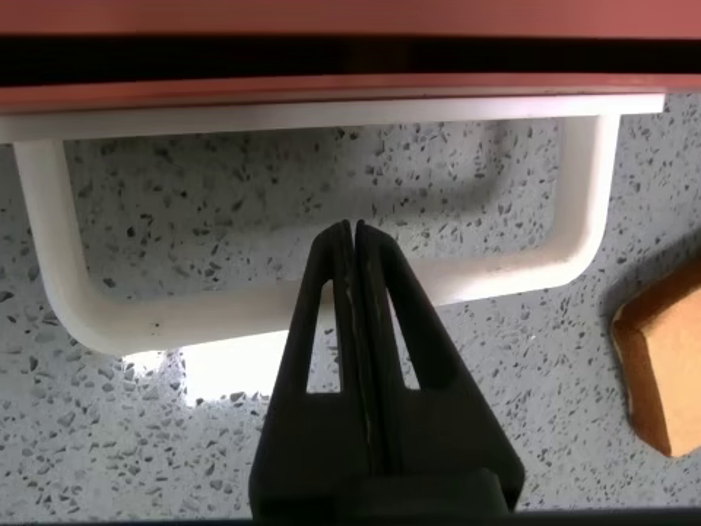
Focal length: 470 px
Between point column 444, row 130 and point column 140, row 246, the one that lies farther from the camera is point column 444, row 130.
The 3D distance between point column 433, row 386 and point column 444, row 130 comes to 0.110 meters.
For point column 473, row 364 versus point column 21, row 225, the deeper object is point column 473, row 364.
